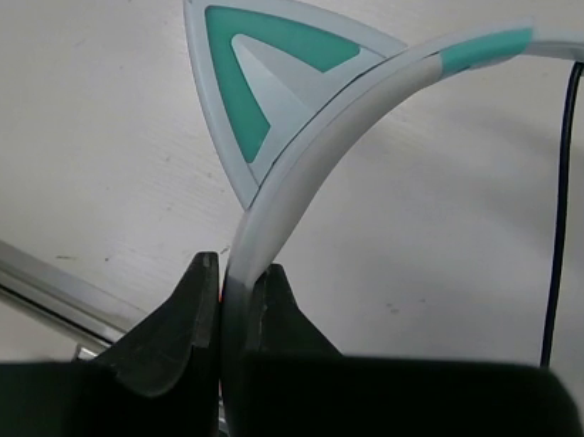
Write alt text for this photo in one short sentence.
A dark gripper holds a white and teal cat-ear headband above a pale surface.
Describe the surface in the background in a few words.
A pale, lightly marked flat surface
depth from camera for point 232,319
Roughly 115 millimetres.
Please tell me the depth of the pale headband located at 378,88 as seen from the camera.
Roughly 116 millimetres.
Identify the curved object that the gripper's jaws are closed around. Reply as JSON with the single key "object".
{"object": "headband with a cat ear"}
